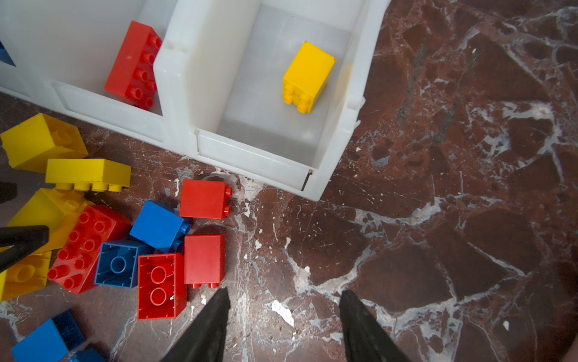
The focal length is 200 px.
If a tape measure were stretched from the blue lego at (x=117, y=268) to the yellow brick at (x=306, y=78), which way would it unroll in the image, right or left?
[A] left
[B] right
B

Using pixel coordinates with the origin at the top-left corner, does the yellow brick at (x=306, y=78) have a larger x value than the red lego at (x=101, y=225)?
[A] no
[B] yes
B

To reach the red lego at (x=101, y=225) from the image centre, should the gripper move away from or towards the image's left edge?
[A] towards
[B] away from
A

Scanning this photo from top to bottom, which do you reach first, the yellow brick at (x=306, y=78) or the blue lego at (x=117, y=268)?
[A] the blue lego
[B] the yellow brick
B

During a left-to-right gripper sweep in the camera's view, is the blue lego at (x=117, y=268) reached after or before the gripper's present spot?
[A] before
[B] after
A

